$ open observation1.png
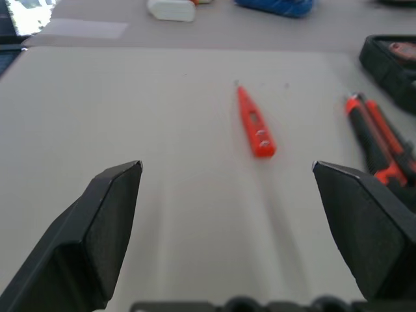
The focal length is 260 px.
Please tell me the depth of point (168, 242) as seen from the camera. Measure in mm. I'd estimate 150 mm.
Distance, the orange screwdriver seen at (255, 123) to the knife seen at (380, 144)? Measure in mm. I'd say 102 mm.
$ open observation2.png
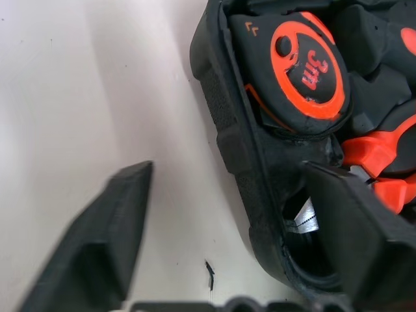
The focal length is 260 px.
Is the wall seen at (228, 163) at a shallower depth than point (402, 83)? Yes.
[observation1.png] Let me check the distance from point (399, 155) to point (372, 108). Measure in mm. Roughly 61 mm in a straight line.
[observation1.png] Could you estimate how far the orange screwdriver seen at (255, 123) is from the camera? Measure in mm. About 218 mm.
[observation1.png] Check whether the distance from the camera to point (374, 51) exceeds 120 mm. Yes.
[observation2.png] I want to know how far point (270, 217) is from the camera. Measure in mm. Maybe 96 mm.
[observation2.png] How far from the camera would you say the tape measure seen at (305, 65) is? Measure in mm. 108 mm, roughly.
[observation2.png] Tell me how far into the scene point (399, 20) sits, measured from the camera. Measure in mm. I'd say 148 mm.
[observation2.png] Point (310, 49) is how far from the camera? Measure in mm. It's about 111 mm away.
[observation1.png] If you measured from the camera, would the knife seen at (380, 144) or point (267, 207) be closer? Point (267, 207).
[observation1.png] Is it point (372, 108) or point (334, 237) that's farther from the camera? That would be point (372, 108).
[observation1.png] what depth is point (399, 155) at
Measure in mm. Somewhere near 193 mm.
